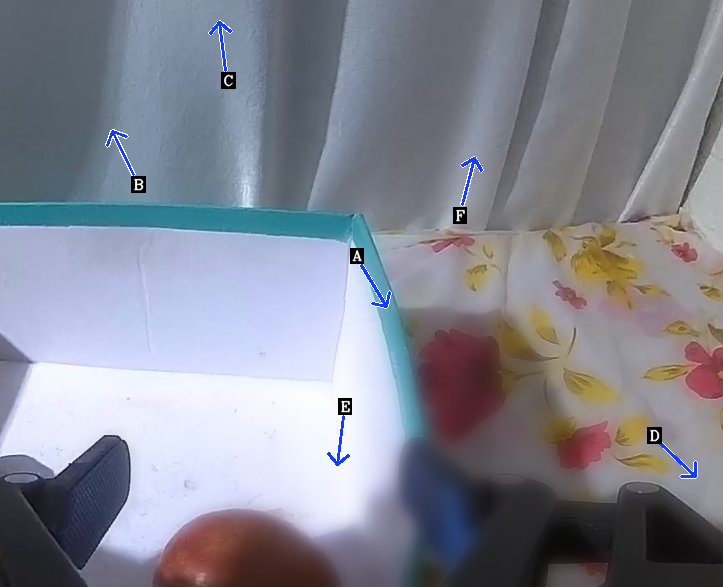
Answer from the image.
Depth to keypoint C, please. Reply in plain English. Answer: Looks like 32.8 cm.
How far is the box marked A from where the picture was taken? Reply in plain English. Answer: Its depth is about 23.6 cm.
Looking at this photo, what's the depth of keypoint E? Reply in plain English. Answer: Roughly 30.4 cm from the viewpoint.
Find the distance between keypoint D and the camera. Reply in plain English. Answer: I'd say 31.4 cm.
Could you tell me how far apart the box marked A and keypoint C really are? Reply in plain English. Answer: About 20.6 cm apart.
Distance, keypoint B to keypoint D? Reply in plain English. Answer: Roughly 40.9 cm.
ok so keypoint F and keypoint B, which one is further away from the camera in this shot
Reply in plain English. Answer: keypoint F
